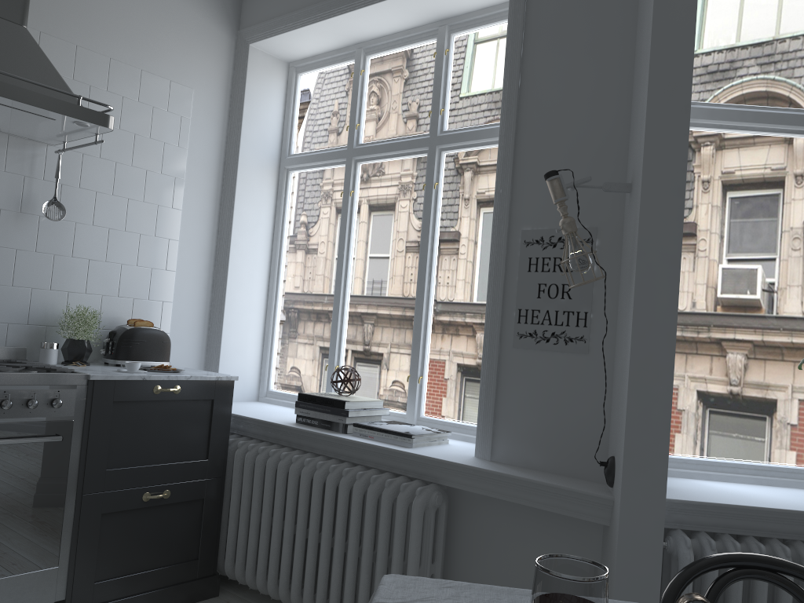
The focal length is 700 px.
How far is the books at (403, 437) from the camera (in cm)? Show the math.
Edge pixels: (352, 434), (448, 442)
Real size ~ 42.1 cm
Size in the image = sqrt((448 - 352)**2 + (442 - 434)**2) = 96 px
Depth = focal length * real size / size in the image = 700 * 42.1 / 96 = 307.0 cm
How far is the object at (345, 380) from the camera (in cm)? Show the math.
Edge pixels: (346, 365), (346, 396)
Real size ~ 14.9 cm
Size in the image = 396 - 365 = 31 px
Depth = focal length * real size / size in the image = 700 * 14.9 / 31 = 336.5 cm
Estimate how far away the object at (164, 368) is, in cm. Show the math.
Edge pixels: (149, 368), (178, 368)
Real size ~ 13.5 cm
Size in the image = 178 - 149 = 29 px
Depth = focal length * real size / size in the image = 700 * 13.5 / 29 = 325.9 cm
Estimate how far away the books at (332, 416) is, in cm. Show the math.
Edge pixels: (296, 414), (381, 420)
Real size ~ 40.7 cm
Size in the image = sqrt((381 - 296)**2 + (420 - 414)**2) = 85 px
Depth = focal length * real size / size in the image = 700 * 40.7 / 85 = 335.2 cm
